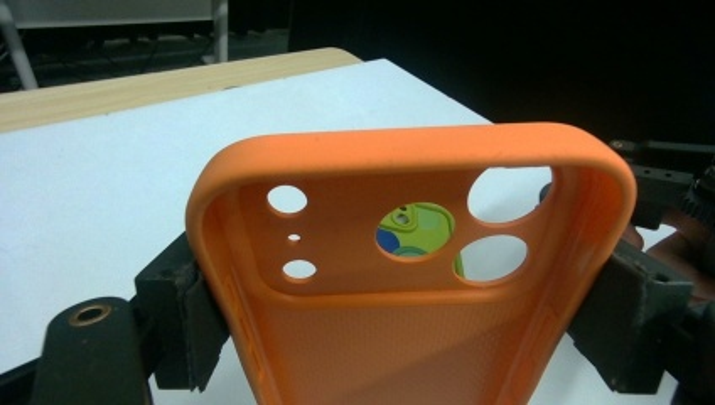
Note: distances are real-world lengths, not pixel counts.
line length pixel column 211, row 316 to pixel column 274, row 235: 0.8 inches
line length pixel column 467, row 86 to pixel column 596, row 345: 46.0 inches
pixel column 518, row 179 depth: 16.0 inches
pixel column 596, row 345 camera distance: 3.0 inches
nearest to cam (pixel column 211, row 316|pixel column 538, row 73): Pixel column 211, row 316
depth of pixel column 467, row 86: 44.8 inches
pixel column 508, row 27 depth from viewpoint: 38.7 inches
